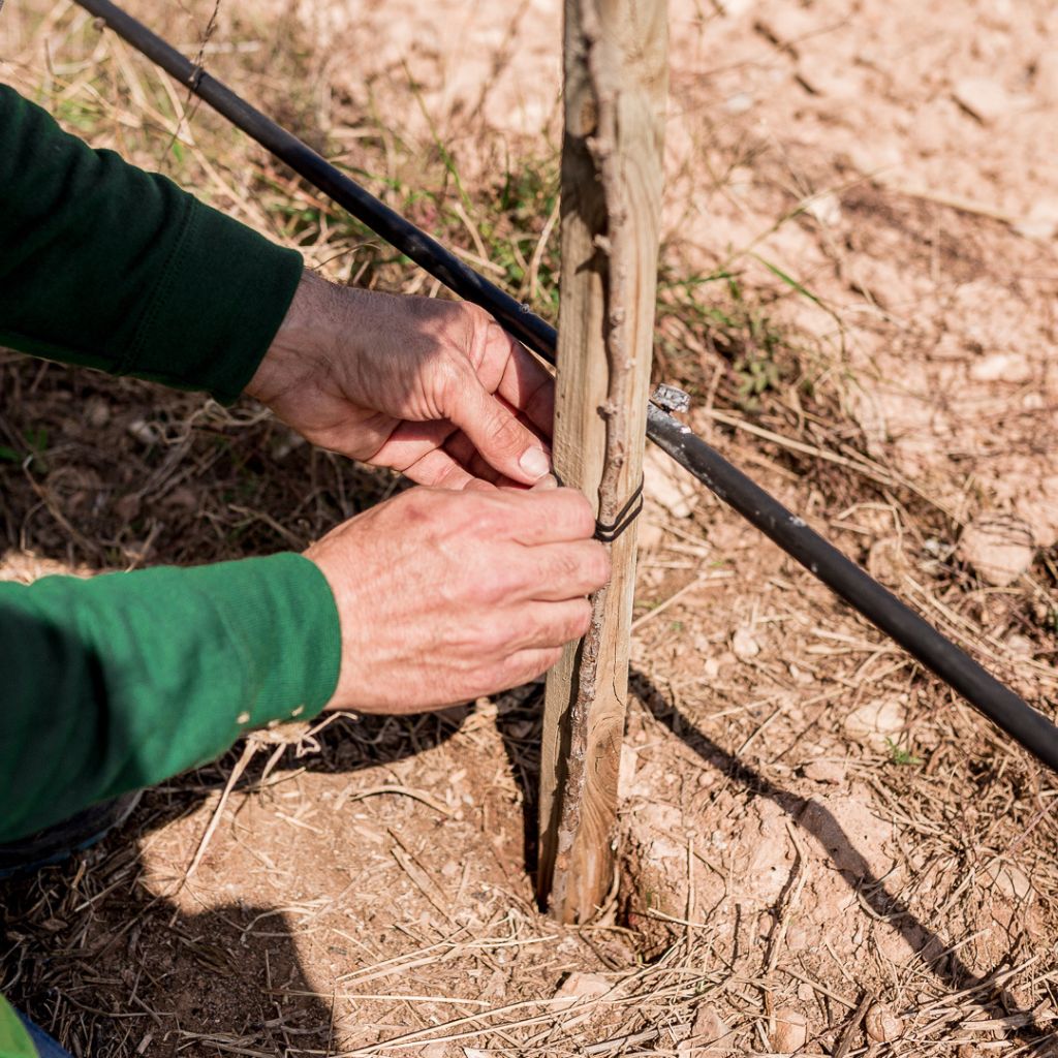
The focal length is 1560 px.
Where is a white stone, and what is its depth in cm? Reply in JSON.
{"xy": [997, 548], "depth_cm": 100.4}
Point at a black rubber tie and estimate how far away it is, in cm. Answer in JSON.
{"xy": [621, 518], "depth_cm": 69.9}
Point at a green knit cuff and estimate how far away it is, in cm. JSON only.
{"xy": [215, 306], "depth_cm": 75.7}
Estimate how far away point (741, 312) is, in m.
1.125
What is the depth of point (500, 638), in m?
0.660
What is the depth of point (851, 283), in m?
1.180
